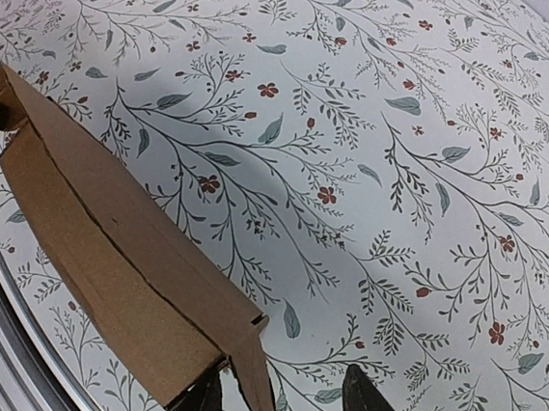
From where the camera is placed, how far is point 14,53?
30.1 centimetres

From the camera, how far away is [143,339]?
0.405 feet

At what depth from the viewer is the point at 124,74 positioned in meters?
0.279

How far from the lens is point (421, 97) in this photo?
0.269 metres

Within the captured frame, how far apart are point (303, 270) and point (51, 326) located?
20.7cm

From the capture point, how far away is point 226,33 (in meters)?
0.291

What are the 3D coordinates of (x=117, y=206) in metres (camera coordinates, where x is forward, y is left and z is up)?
(0.131, 0.068, 0.000)

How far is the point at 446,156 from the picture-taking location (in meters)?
0.252

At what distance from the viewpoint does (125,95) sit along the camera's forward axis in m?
0.271

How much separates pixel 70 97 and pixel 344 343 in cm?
32.9

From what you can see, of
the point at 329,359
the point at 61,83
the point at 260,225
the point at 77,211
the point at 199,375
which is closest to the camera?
the point at 199,375

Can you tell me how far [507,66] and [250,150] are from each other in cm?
30.8

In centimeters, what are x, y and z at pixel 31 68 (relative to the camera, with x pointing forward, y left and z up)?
(29.0, 28.5, 16.1)

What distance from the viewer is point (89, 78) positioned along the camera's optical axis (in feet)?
0.917

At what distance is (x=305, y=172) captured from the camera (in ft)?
0.811

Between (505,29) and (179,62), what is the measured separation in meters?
0.394

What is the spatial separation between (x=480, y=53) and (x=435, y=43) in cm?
5.8

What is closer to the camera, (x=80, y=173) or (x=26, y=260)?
(x=80, y=173)

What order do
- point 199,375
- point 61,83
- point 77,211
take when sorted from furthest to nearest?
point 61,83, point 77,211, point 199,375

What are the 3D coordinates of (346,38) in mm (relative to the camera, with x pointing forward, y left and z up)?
(289, -70, 164)

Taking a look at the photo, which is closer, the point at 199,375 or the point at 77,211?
the point at 199,375

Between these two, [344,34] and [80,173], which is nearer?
[80,173]

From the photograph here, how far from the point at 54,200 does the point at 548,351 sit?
0.382 meters
